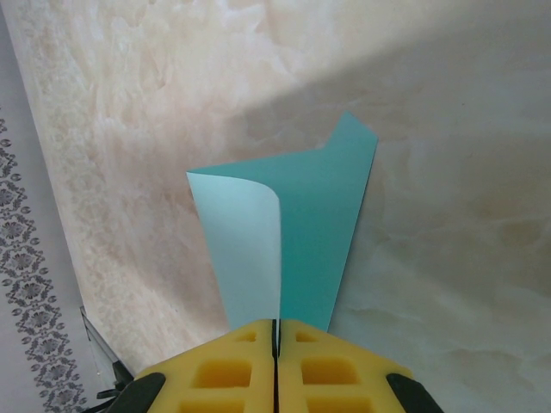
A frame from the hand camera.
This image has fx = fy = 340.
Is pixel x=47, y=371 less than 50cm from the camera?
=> Nope
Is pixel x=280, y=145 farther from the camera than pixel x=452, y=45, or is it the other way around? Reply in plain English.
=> That would be pixel x=280, y=145.
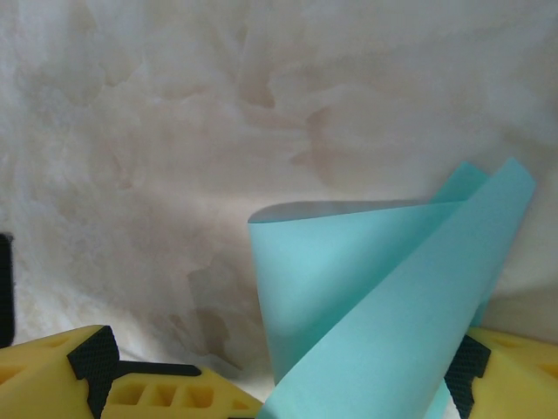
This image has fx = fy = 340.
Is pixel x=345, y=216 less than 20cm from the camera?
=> Yep
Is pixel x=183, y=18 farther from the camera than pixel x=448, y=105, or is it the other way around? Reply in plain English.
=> That would be pixel x=183, y=18.
